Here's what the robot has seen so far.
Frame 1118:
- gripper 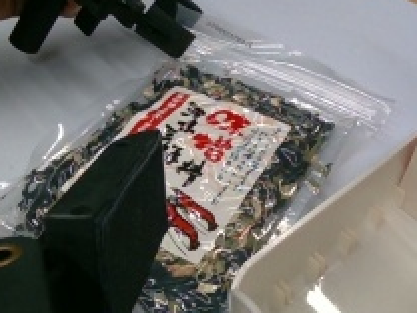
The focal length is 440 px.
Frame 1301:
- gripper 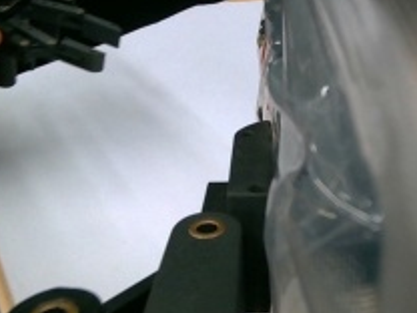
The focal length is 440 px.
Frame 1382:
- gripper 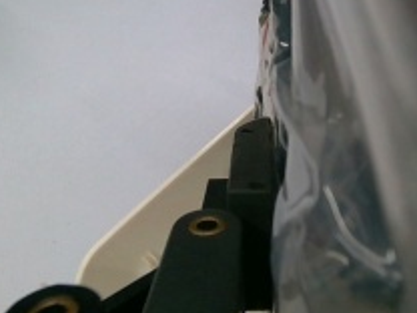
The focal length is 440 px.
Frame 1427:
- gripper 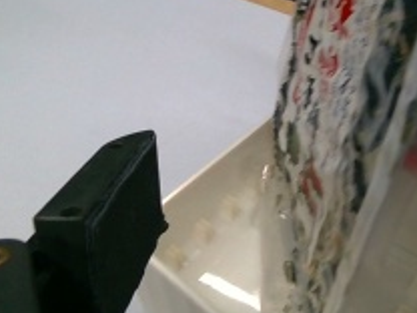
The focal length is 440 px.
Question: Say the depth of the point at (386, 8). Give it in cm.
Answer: 12.4 centimeters.

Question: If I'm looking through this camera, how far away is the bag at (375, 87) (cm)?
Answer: 12.9 centimeters.

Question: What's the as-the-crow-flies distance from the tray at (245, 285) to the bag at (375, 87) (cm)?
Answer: 16.8 centimeters.

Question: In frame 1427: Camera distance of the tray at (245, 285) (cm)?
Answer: 26.2 centimeters.

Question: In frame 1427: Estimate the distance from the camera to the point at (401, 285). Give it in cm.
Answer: 25.0 centimeters.

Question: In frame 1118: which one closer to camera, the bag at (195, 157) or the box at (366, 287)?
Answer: The box.

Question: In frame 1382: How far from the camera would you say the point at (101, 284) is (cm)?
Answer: 23.6 centimeters.

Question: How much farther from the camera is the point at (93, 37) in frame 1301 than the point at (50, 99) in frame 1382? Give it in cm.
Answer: 10.5 centimeters.

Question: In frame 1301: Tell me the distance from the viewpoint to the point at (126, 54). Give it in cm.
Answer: 66.5 centimeters.

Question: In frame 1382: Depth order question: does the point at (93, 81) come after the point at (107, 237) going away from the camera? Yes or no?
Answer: Yes.

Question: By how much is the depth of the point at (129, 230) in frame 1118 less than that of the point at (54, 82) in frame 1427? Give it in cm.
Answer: 34.8 centimeters.

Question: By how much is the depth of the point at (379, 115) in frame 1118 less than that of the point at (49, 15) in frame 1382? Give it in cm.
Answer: 10.7 centimeters.

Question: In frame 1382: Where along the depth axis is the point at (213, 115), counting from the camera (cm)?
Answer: 32.2 centimeters.

